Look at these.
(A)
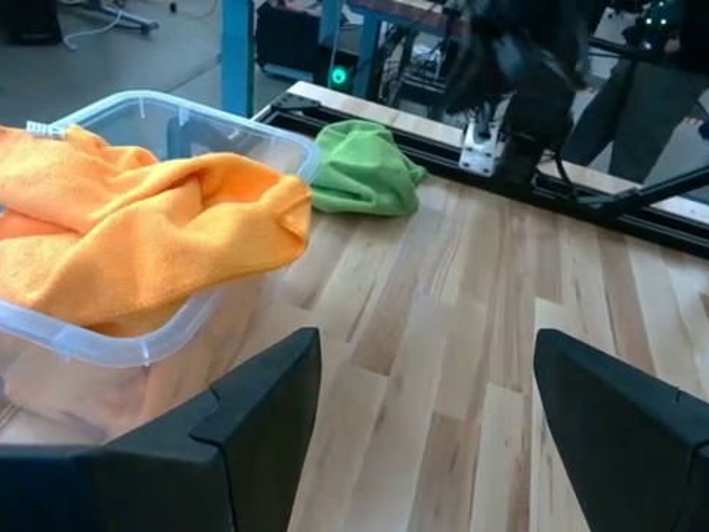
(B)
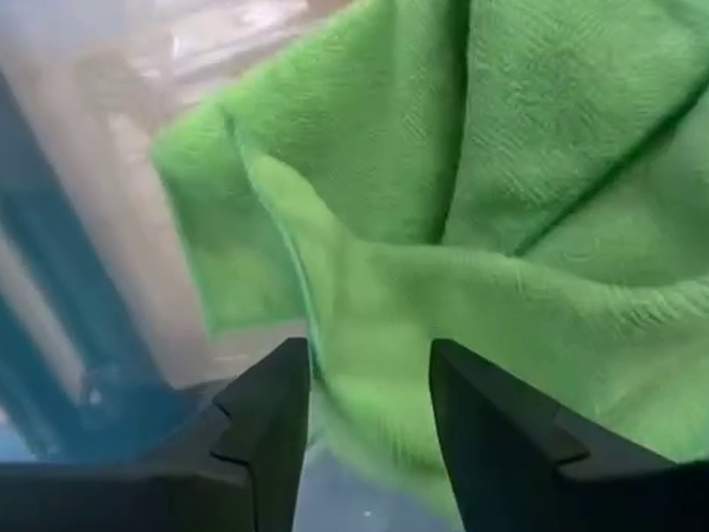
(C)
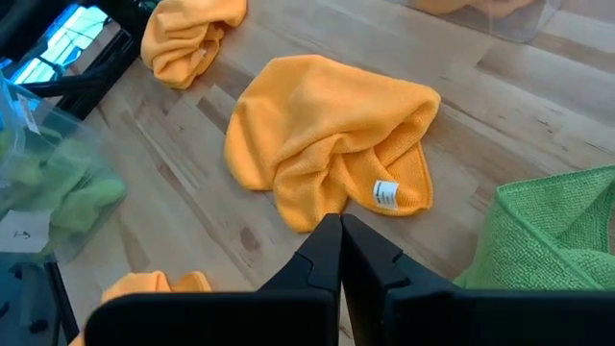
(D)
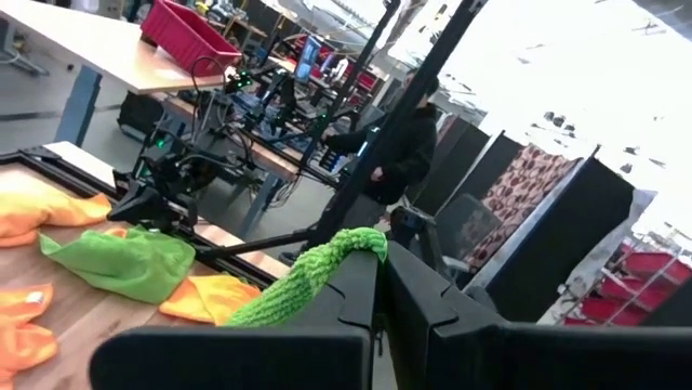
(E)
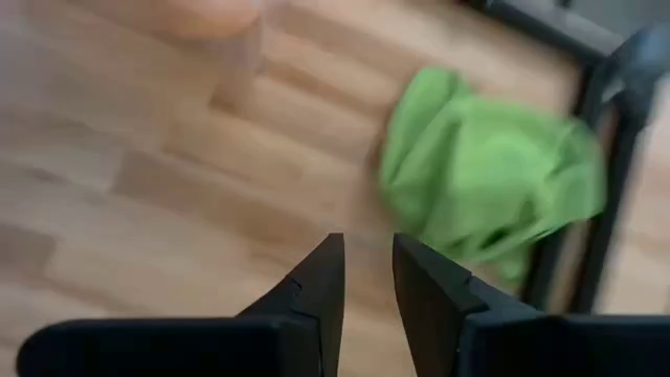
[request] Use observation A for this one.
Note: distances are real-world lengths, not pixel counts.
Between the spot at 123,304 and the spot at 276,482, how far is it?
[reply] 21.2 centimetres.
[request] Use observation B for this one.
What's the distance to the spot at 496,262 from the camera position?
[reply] 13.9 centimetres.
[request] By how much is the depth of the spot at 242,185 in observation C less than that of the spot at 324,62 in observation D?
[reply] 384.5 centimetres.
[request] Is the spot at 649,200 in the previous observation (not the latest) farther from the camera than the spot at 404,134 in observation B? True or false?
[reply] True.
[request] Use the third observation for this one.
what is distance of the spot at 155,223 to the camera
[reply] 41.3 centimetres.
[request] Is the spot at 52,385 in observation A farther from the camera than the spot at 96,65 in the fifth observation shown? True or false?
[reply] True.
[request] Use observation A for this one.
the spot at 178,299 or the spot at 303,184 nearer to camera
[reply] The spot at 178,299.
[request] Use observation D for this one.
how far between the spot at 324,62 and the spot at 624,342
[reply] 450.0 centimetres.
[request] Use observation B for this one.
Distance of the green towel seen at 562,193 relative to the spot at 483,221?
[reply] 2.3 centimetres.
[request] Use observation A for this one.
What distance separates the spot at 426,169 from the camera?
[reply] 70.2 centimetres.
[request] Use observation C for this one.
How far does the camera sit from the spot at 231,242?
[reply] 35.6 centimetres.
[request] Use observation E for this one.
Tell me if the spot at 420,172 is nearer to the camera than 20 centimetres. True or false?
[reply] False.
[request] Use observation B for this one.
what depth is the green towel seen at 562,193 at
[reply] 14.8 centimetres.
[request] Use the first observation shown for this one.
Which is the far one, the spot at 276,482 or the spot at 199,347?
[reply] The spot at 199,347.
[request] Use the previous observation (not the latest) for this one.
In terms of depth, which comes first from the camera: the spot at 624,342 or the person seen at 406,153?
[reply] The spot at 624,342.
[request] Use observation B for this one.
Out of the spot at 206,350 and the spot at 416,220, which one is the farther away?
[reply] The spot at 206,350.
